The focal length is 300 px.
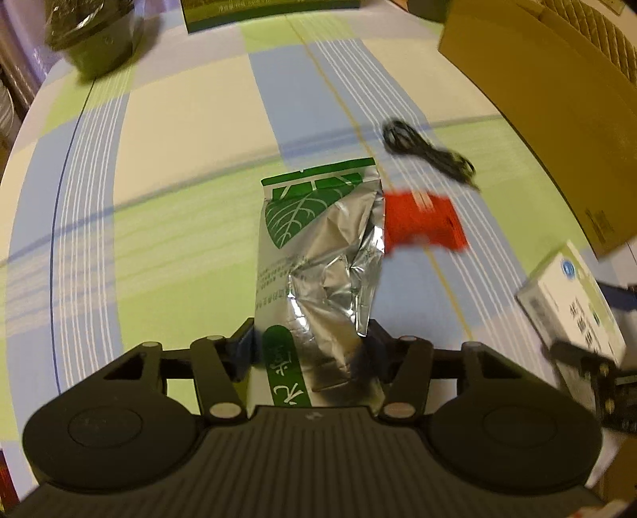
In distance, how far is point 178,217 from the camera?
20.2cm

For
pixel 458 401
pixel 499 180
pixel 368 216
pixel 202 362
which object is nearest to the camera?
pixel 458 401

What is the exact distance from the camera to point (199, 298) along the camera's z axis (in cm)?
17.9

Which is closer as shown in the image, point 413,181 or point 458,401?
point 458,401

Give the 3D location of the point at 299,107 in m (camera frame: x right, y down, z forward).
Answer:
(-0.013, -0.133, 0.249)

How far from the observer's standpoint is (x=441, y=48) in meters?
0.308

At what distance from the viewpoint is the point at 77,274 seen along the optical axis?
0.179 meters

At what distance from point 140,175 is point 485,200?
29.2 cm

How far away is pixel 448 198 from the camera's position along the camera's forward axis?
20.2cm

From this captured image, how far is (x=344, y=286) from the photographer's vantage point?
0.127m

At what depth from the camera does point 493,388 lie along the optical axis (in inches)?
2.42

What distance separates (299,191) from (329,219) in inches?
0.99

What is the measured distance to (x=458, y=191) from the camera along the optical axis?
0.724 feet

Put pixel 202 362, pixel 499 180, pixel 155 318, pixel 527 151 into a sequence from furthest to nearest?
pixel 527 151 > pixel 499 180 > pixel 155 318 > pixel 202 362

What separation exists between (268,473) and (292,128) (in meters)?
0.245

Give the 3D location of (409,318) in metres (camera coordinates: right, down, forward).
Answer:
(0.060, 0.040, 0.178)

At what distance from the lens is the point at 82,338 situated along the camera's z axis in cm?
16.1

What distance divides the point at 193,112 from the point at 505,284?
30.6 cm

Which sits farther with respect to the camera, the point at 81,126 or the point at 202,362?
the point at 81,126

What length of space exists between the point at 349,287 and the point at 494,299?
0.128m

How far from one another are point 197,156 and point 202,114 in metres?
0.054

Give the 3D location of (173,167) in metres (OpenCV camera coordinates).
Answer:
(-0.116, -0.071, 0.219)

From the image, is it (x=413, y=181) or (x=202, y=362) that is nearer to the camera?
(x=202, y=362)
